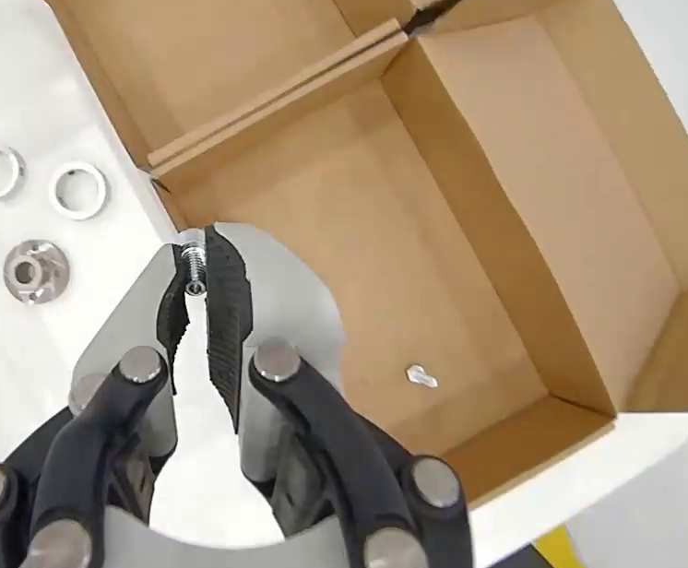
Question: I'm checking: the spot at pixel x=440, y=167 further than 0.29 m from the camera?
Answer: yes

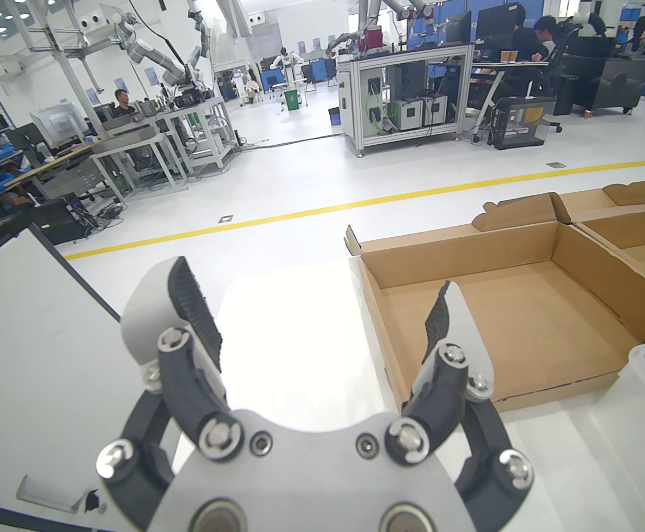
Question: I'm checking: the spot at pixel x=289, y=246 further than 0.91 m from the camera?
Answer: yes

